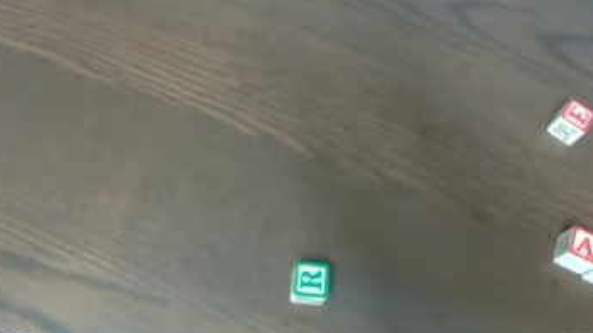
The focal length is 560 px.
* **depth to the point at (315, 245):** 0.518m.
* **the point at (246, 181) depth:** 0.538m.
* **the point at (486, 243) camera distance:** 0.535m.
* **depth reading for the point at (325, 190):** 0.542m.
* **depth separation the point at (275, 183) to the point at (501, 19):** 0.111m.
